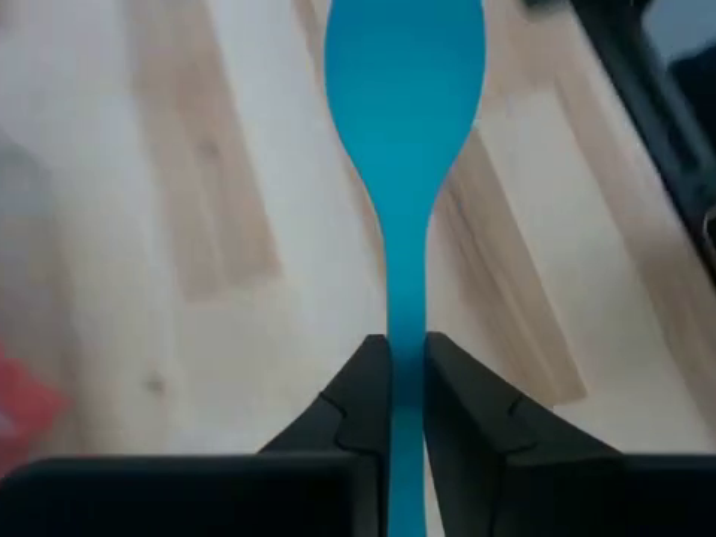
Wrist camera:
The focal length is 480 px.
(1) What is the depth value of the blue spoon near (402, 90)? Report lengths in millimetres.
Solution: 106 mm
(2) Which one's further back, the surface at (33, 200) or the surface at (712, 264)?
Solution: the surface at (33, 200)
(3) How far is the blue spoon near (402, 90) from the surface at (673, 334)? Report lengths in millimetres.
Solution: 128 mm
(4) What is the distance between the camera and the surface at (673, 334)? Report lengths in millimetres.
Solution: 161 mm
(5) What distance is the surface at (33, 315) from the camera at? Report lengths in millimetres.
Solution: 185 mm
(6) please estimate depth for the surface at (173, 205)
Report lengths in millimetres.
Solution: 190 mm
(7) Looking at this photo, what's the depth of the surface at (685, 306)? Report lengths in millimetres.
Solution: 163 mm
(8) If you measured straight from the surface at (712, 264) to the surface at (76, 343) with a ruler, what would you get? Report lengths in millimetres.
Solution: 231 mm
